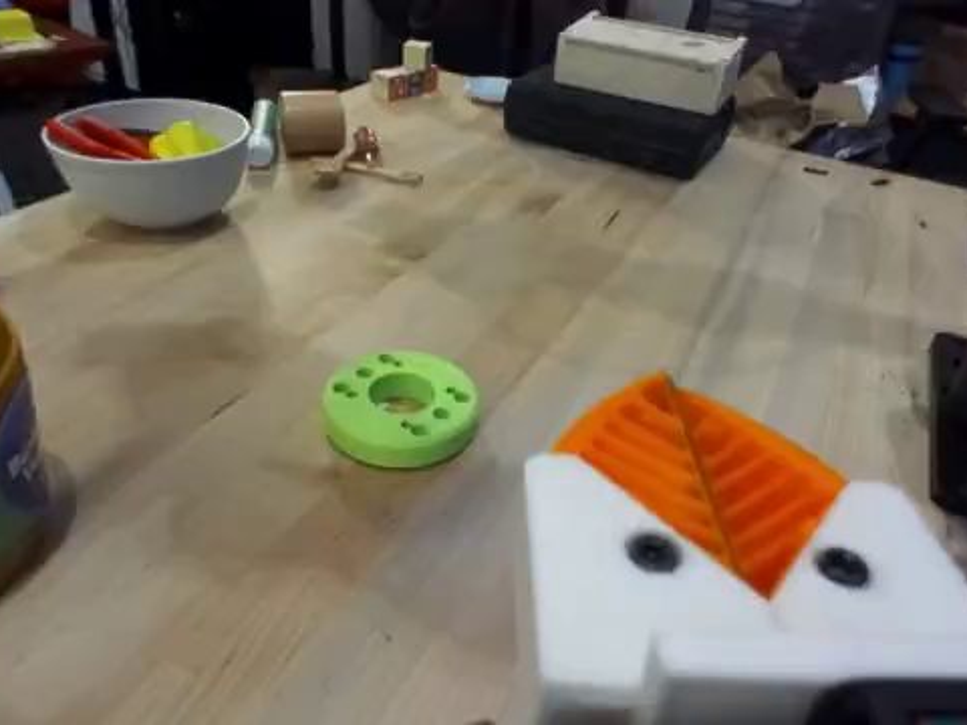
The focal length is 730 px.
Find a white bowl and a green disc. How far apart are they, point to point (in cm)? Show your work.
White bowl: pixel (154, 194), depth ≈ 55.2 cm
Green disc: pixel (399, 395), depth ≈ 44.0 cm
Difference in the image plane ≈ 24.8 cm
Depth difference = 55.2 − 44.0 = 11.2 cm
Total distance = √(difference in the image plane² + depth difference²) = √(24.8² + 11.2²) = 27.2 cm
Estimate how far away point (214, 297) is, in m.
0.524
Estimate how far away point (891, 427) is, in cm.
46.9
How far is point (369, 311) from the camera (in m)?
0.526
